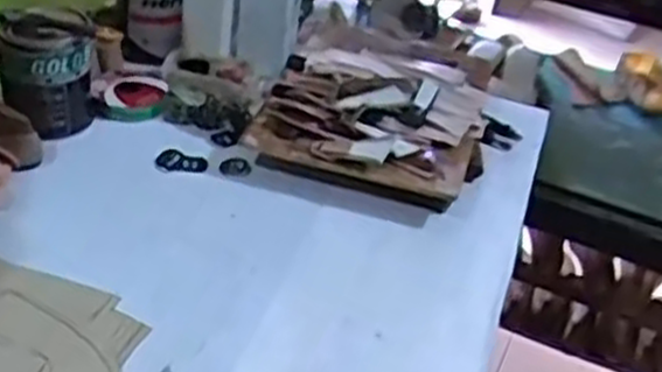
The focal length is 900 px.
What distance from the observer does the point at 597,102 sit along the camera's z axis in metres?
1.64

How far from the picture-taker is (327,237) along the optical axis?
1.02m

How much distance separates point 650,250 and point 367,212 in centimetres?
57.5

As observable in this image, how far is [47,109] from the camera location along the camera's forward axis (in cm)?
106.1

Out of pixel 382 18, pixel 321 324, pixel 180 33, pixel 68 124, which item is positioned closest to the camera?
pixel 321 324

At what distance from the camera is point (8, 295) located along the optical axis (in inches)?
33.78

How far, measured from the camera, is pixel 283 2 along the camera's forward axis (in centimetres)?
123.4

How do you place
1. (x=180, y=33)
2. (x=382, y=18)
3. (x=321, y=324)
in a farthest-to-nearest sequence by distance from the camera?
(x=382, y=18)
(x=180, y=33)
(x=321, y=324)

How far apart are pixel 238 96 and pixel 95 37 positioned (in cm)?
20.8

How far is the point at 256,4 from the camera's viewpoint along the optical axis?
4.047 ft

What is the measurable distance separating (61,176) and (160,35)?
29.1 centimetres

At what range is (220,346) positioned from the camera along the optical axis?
2.820ft

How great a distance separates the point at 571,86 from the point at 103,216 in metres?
0.95

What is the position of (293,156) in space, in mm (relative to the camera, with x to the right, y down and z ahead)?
(-44, -34, 1049)

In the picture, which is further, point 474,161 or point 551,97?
point 551,97

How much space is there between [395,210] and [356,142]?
0.09 meters

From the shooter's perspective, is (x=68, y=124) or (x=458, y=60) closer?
(x=68, y=124)

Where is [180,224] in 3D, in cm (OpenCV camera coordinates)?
(-17.0, 4.3, 100.9)

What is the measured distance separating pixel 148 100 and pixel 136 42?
13.7 cm

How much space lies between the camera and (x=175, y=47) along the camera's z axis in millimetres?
1252

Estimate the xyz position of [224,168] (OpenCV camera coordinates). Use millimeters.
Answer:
(-130, -21, 1094)

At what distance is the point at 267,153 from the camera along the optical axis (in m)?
1.06

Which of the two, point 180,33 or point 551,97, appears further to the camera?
point 551,97
